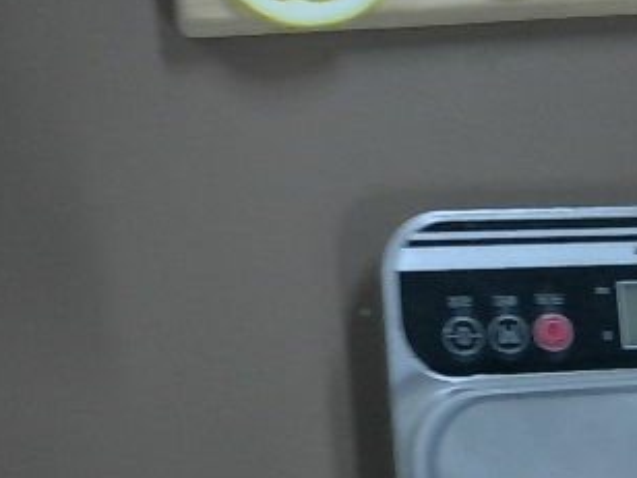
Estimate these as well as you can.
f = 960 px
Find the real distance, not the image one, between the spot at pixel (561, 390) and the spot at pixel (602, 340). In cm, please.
roughly 3.0 centimetres
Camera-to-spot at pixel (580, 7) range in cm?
roughly 36.4 centimetres
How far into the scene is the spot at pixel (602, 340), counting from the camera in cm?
roughly 34.2 centimetres
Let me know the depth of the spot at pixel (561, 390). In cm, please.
roughly 32.5 centimetres
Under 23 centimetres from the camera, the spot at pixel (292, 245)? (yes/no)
no
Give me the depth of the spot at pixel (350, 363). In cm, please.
roughly 34.3 centimetres
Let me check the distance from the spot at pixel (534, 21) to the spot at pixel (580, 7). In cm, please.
roughly 1.7 centimetres
